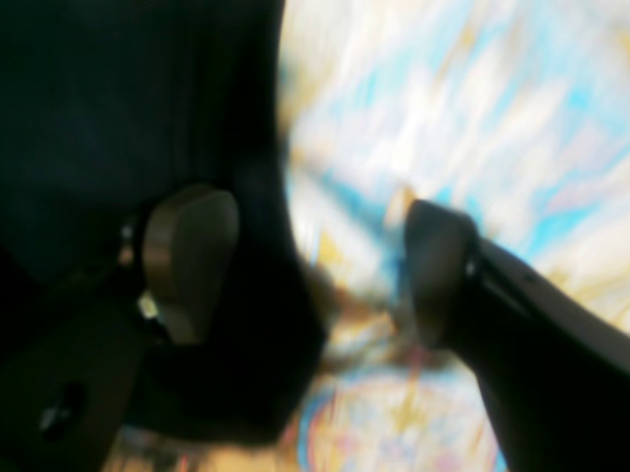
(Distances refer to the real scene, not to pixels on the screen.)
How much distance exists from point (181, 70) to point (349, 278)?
8.8cm

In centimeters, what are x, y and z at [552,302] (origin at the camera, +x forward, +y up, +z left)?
(6.7, -1.2, -4.4)

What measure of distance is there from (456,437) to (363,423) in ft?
0.128

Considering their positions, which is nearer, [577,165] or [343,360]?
[577,165]

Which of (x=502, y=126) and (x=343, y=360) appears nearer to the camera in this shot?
(x=502, y=126)

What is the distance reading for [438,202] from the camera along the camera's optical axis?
0.122 meters

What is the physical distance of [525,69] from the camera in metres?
0.108

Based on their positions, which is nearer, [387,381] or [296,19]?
[296,19]

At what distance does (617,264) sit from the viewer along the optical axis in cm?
12.1

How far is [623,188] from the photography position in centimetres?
11.4

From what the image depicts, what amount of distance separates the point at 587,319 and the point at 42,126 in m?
0.153

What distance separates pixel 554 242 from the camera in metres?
0.122

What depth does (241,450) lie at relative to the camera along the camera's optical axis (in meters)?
0.168

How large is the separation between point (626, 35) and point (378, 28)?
0.069 metres

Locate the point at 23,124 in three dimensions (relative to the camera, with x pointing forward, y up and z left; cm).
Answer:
(11.4, 3.6, 9.5)

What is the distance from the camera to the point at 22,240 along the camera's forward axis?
0.423 feet

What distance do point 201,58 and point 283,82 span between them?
2.7 centimetres

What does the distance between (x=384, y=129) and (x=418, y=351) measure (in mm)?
85

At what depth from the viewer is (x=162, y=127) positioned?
11.0cm

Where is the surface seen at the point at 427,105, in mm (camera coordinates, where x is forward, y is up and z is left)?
(114, 41, -35)

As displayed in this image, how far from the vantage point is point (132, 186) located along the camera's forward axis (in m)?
0.118
